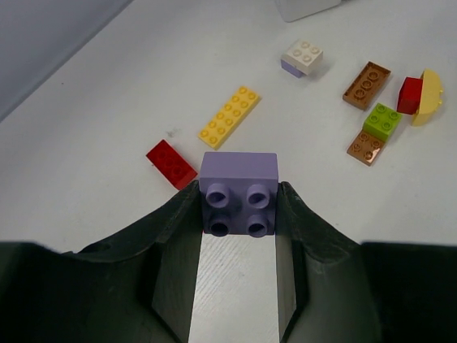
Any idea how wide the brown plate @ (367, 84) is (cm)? Roughly 3.5 cm.
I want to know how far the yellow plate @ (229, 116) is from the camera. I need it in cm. 42.4 cm or so.
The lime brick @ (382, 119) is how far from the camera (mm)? About 362 mm.
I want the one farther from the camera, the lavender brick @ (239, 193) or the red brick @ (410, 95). That would be the red brick.
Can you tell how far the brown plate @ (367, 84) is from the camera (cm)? Estimated at 41.0 cm.
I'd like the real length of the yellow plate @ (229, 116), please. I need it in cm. 9.5 cm or so.
